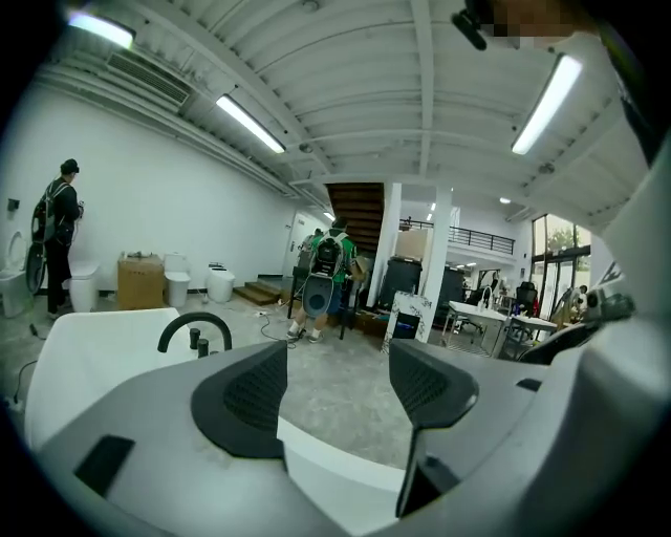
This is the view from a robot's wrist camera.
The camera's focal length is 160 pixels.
- In this picture, how far from the camera is pixel [200, 254]? Measure in m. Number only.
= 2.28
- Can you tell how far pixel [252, 143] is from the camera? Measure in m. Number only.
= 2.19
- Pixel [455, 345] — depth? Measure in m. Number only.
= 1.77
- Work out how far pixel [247, 202] is from the camera's viewpoint. Measure in m. Number only.
= 2.97
- Based on this photo, what's the distance between pixel [432, 309] and pixel [252, 143]? Measure in m. Number only.
= 4.10
- Range to pixel [411, 266]? Measure in m. Number only.
= 2.48
- Pixel [411, 266] to pixel [455, 345], how far? Measure in m. Number only.
= 1.37
- what is distance of pixel [354, 314] to the camera
Measure in m. Number only.
= 2.51
